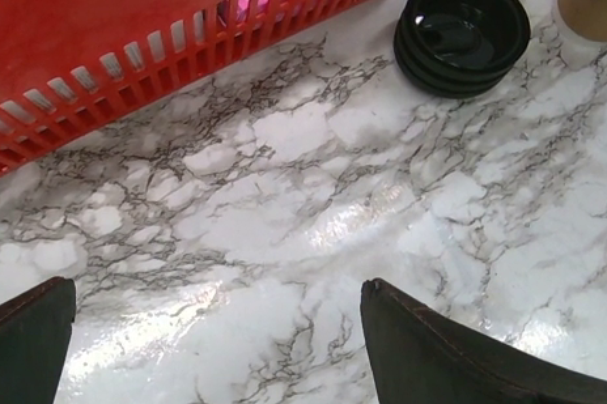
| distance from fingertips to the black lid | 33.1 centimeters |
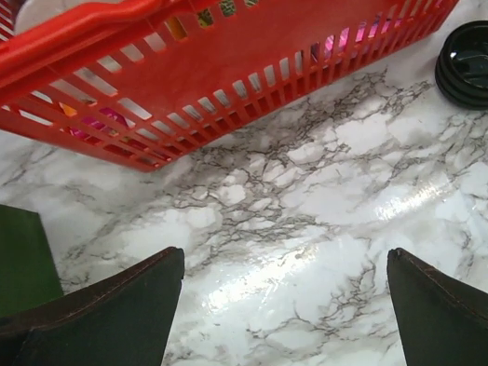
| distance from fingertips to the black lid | 36.0 centimeters |
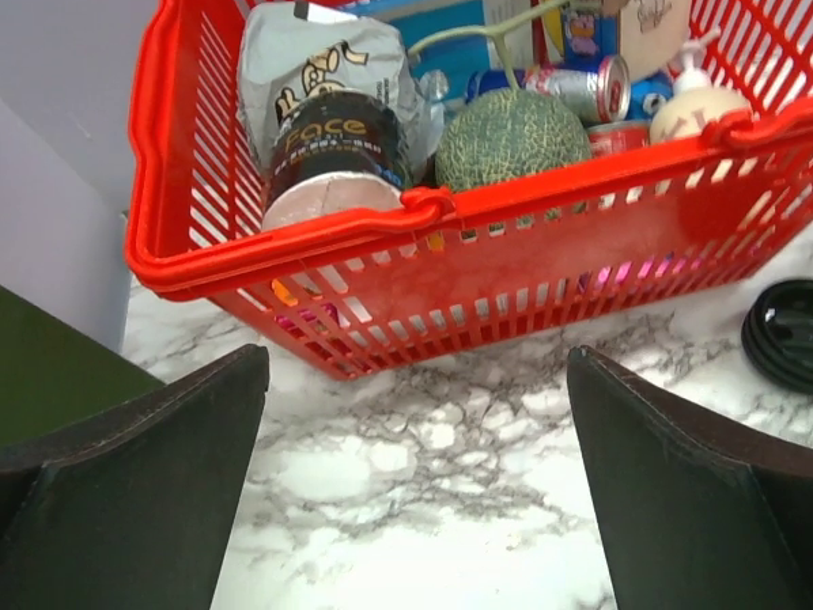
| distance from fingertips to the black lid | 38.4 centimeters |
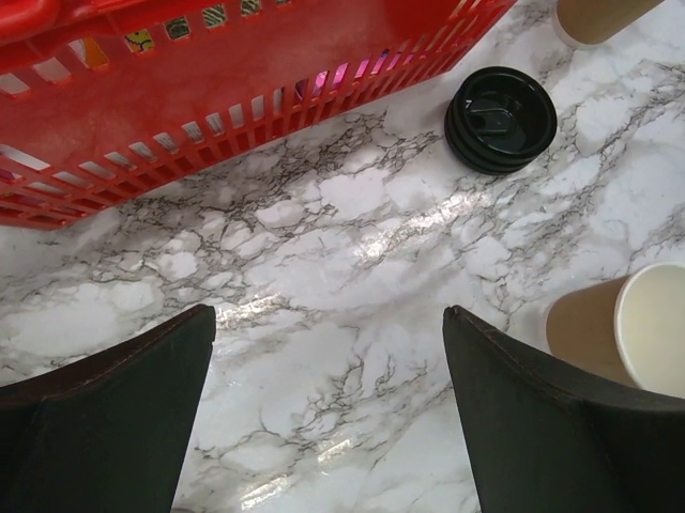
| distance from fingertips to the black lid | 29.7 centimeters |
